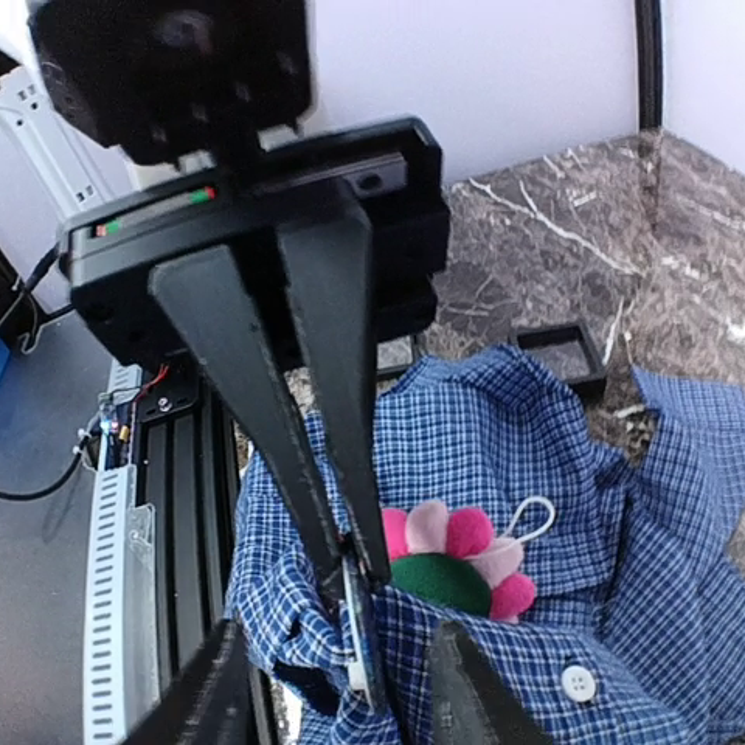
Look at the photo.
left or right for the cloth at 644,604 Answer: It's right for the cloth at 644,604.
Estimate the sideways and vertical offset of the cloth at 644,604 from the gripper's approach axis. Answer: It's 17.6 cm right and 14.3 cm down.
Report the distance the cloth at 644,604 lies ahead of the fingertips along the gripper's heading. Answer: Approximately 11.0 cm.
